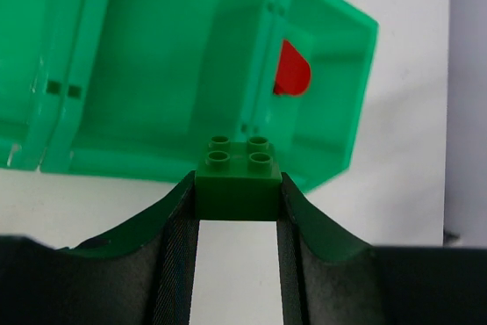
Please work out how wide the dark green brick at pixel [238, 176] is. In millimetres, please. roughly 31 millimetres
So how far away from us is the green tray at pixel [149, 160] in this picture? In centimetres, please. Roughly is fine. It's roughly 25 centimetres from the lens.
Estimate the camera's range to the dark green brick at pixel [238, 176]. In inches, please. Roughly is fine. 5 inches.
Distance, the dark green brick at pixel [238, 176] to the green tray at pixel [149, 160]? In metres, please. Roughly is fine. My estimate is 0.14 metres.
